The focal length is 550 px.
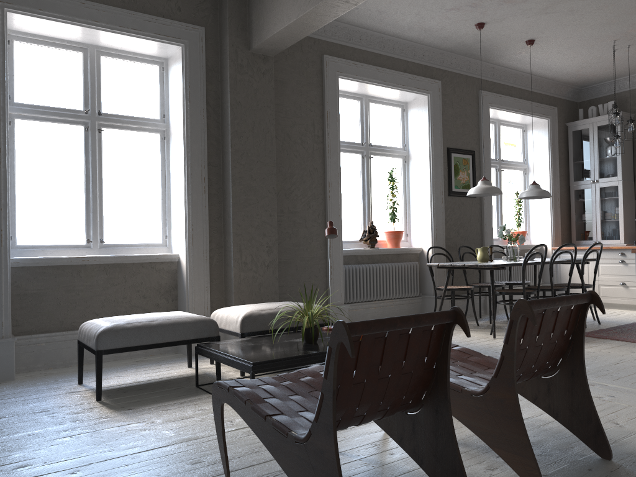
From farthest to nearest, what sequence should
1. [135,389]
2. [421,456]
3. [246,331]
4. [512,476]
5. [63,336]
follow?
[63,336] > [246,331] > [135,389] > [512,476] > [421,456]

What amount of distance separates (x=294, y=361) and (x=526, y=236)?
6.18 metres

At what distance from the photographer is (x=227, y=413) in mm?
3126

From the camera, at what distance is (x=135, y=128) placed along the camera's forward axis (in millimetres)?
5073

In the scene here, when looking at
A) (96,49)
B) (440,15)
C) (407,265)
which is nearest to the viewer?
(96,49)

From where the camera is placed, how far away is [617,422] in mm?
2808

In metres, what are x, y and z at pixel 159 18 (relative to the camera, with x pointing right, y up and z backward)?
(-1.59, 1.92, -4.80)

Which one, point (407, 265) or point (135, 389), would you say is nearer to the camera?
point (135, 389)

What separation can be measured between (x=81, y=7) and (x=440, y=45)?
392 centimetres

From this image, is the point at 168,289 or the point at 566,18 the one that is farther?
the point at 566,18

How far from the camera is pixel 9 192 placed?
413 cm

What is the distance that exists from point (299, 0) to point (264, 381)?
10.6 ft

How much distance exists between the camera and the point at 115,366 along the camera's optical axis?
449cm

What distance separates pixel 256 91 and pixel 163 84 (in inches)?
35.9

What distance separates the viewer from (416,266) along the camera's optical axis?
6765 mm

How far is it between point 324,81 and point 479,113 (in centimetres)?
251

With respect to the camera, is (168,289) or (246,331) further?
(168,289)

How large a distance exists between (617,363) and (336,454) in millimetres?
3328

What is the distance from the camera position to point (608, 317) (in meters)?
6.75

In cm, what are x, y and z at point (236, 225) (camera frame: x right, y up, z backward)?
(-95, 12, -500)

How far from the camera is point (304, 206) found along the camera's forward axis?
18.6 ft

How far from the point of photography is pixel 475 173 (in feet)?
23.7

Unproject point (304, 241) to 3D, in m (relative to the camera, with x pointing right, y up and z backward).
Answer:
(-0.38, -0.03, -5.66)
